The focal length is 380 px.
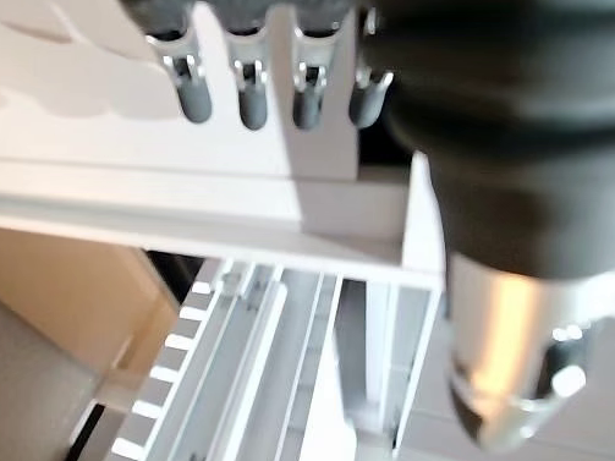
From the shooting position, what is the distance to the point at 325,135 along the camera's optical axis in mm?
231

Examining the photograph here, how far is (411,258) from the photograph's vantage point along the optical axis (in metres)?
0.25

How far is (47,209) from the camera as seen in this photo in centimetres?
36.6

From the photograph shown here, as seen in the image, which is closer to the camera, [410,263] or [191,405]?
[410,263]

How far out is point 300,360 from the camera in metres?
0.36

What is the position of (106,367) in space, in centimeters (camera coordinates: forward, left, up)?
(88.6, 47.4, -32.4)

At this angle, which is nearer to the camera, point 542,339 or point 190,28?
point 542,339

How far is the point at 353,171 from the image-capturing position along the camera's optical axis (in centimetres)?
24.4

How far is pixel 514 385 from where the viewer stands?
0.09 m

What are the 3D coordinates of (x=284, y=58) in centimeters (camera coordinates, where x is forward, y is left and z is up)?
(20.5, 1.3, 9.2)

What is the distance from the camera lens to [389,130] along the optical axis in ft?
0.77

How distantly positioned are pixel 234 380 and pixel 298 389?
63 millimetres

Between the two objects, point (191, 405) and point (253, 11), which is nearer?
point (253, 11)

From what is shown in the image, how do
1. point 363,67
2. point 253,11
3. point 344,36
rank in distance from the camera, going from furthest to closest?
point 344,36 > point 363,67 > point 253,11

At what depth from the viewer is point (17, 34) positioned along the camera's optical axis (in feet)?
0.81

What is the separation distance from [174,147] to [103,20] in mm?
85

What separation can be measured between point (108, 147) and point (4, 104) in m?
0.09

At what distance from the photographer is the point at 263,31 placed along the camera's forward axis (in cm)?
12.8

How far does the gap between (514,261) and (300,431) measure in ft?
0.99

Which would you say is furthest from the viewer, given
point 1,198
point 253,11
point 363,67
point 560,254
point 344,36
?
point 1,198

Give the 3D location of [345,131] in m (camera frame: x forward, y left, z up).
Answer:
(0.226, -0.022, 0.058)

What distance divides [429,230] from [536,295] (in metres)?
0.17
